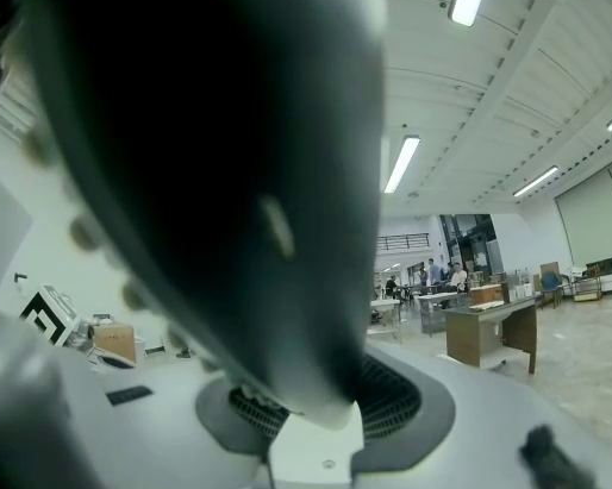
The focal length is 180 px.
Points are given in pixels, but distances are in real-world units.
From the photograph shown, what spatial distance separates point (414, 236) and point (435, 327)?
3.527 metres

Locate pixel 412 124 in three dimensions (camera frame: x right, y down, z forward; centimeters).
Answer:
(128.5, -153.2, 178.6)

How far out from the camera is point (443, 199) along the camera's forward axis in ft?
11.387

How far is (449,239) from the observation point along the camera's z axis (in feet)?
16.533

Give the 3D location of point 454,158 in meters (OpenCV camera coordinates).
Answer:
(2.119, -1.295, 1.982)

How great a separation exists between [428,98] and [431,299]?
335.7 centimetres

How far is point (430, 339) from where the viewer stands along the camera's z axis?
258.0cm

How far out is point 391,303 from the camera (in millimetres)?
3025

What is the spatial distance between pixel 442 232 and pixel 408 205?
2627mm

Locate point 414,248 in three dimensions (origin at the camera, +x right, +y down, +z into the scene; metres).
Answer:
(3.695, 0.098, 5.459)

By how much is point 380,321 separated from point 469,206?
368.0cm

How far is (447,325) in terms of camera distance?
4.303ft

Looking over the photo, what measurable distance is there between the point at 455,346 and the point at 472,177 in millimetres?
3282

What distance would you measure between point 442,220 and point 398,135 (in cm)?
483.7

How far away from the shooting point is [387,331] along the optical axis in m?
2.929

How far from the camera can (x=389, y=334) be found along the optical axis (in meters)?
3.353

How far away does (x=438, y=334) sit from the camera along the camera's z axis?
273.4 centimetres

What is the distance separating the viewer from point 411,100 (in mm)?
1482
